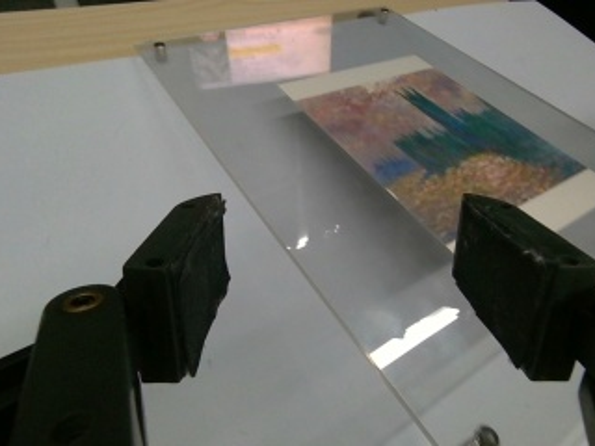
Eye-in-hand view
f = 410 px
Q1. Seen from the camera, which is farther off, the spot at x=302, y=285 or the spot at x=151, y=140?
Options: the spot at x=151, y=140 | the spot at x=302, y=285
A1. the spot at x=151, y=140

Q2. Seen from the camera, which is farther off, the spot at x=283, y=417 or the spot at x=352, y=121?
Options: the spot at x=352, y=121 | the spot at x=283, y=417
A2. the spot at x=352, y=121

Q3. Seen from the camera, which is farther off, the spot at x=294, y=283 or the spot at x=569, y=255?
Options: the spot at x=569, y=255 | the spot at x=294, y=283
A3. the spot at x=294, y=283

